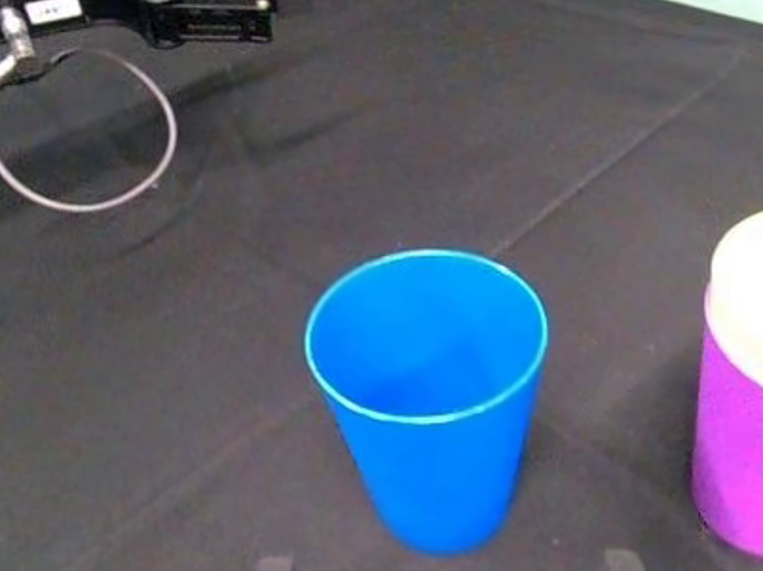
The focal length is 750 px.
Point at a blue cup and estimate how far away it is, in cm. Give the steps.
Location: (428, 393)
Opposite edges: (386, 525), (445, 251)
Span in pixels = √((445 - 386)² + (525 - 251)²) = 280 px
Actual span ≈ 8.8 cm
Depth = focal length × actual span / span in pixels = 750 × 8.8 / 280 = 23.6 cm
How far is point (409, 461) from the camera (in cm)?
19.2
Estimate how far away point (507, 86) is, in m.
0.453
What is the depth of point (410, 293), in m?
0.226
